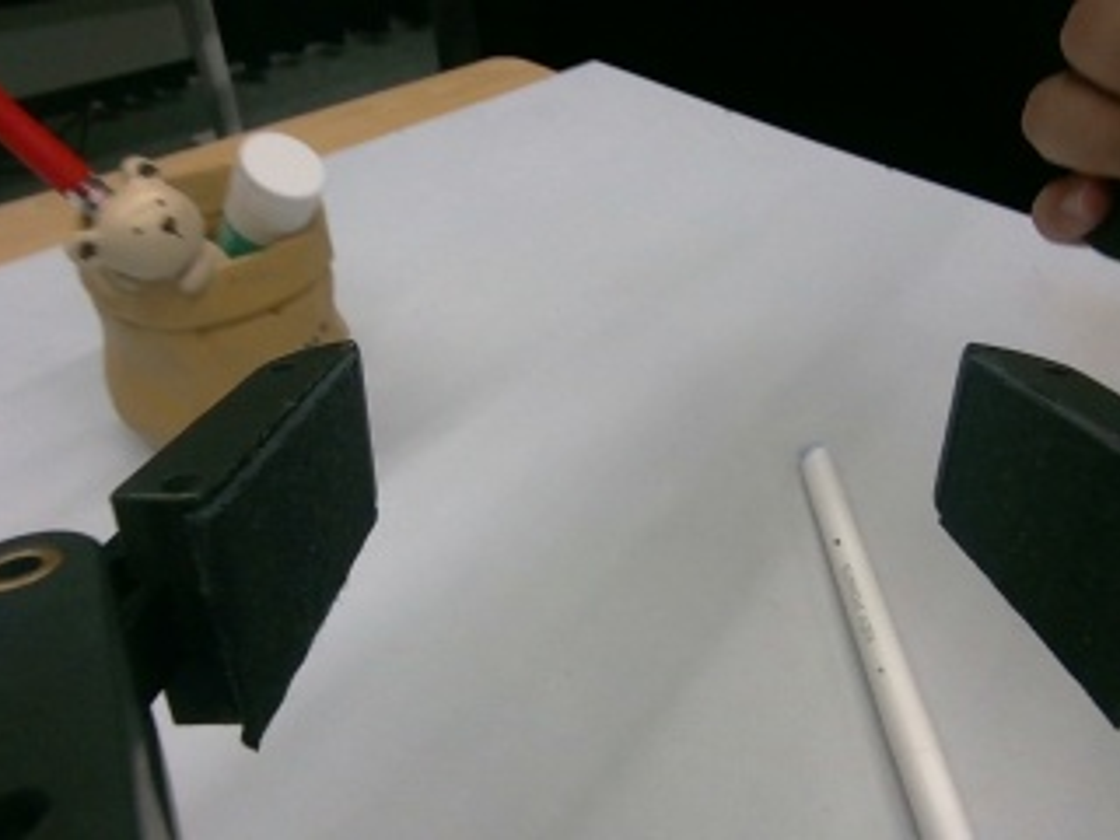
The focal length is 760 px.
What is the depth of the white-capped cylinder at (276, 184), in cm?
23.2
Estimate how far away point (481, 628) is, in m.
0.233
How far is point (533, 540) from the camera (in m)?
0.258
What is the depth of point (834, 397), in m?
0.322
